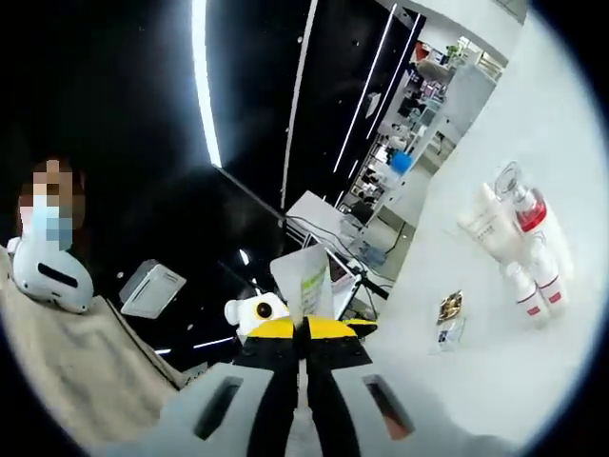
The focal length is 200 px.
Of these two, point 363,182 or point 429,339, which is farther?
point 363,182

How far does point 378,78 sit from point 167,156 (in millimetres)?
4966

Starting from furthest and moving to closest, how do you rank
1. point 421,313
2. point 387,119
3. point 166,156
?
point 387,119 > point 166,156 > point 421,313

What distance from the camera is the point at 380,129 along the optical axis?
16.108ft

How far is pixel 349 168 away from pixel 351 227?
2.489 metres

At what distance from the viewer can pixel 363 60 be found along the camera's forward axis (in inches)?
116.70

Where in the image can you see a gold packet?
(446, 310)

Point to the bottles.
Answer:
[523,248]

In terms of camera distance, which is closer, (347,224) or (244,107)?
(244,107)

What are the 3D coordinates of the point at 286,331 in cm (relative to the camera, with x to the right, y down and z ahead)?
(-0.8, 5.0, 8.8)

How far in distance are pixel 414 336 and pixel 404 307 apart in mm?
145

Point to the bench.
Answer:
[495,363]

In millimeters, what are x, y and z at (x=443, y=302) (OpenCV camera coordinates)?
(295, 157, 323)

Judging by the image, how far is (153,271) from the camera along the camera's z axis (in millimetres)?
1954

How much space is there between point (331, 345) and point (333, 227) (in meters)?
4.489

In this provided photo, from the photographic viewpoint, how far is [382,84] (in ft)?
13.475

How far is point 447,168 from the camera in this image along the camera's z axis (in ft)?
2.554

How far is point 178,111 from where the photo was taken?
1.385 metres

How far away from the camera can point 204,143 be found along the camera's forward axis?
74.94 inches

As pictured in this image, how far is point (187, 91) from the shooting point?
1.314 meters
